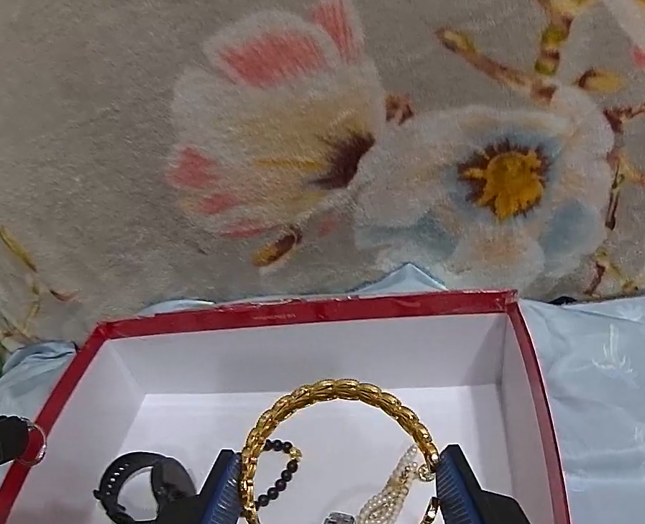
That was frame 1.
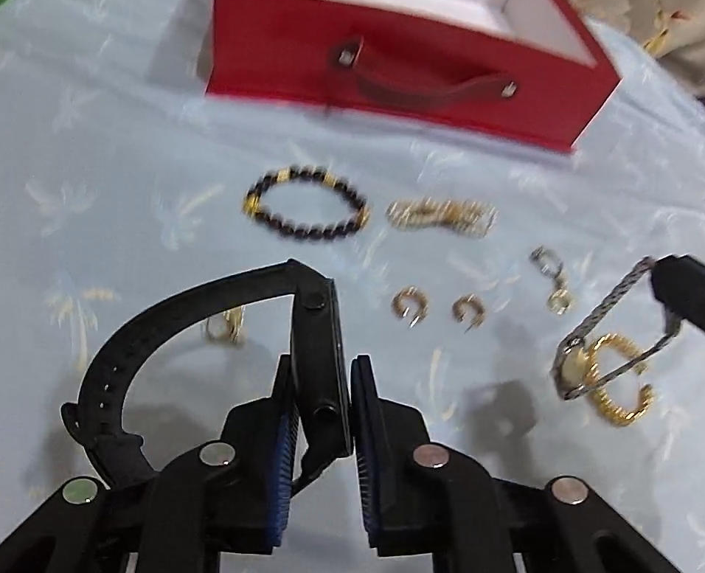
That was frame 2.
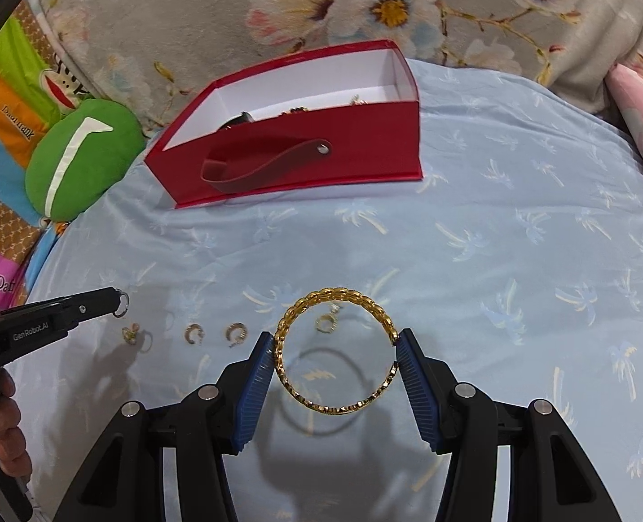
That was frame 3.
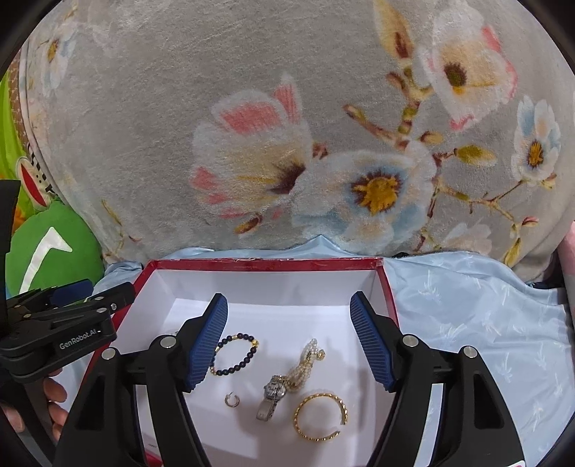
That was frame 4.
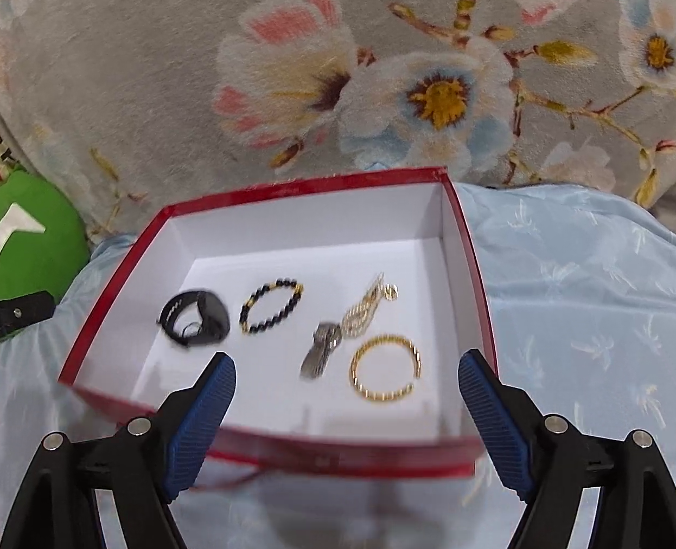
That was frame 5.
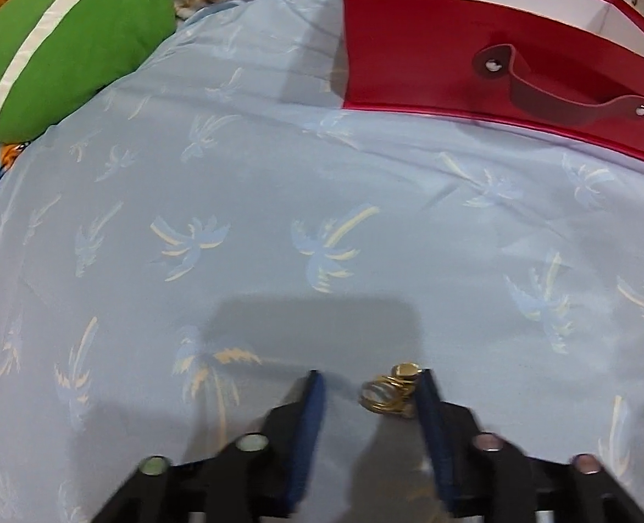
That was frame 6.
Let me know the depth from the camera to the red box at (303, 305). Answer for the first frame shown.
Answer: About 29.8 centimeters.
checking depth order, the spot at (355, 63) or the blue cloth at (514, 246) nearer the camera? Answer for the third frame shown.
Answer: The blue cloth at (514, 246).
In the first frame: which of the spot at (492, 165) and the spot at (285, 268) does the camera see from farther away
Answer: The spot at (285, 268).
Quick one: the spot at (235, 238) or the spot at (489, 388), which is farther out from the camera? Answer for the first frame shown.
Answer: The spot at (235, 238).
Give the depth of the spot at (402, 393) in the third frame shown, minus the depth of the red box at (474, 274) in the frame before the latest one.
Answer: -5.2 centimeters.
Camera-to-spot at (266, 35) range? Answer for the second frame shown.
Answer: About 27.0 centimeters.
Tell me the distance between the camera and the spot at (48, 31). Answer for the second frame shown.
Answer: About 31.2 centimeters.
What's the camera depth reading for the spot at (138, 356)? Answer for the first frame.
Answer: About 35.2 centimeters.
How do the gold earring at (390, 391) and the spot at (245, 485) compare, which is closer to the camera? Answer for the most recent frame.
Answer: The spot at (245, 485).
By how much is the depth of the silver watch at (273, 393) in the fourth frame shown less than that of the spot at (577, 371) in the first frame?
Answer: 9.2 centimeters.
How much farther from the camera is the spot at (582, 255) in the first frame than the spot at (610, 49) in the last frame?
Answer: 23.0 centimeters.
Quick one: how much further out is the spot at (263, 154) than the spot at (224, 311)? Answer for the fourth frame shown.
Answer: About 14.5 centimeters.
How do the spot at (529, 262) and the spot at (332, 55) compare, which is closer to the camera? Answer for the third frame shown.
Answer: The spot at (529, 262).
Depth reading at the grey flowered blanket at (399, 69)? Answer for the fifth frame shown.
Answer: About 30.3 centimeters.
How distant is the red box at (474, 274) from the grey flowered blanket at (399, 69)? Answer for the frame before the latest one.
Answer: About 23.7 centimeters.
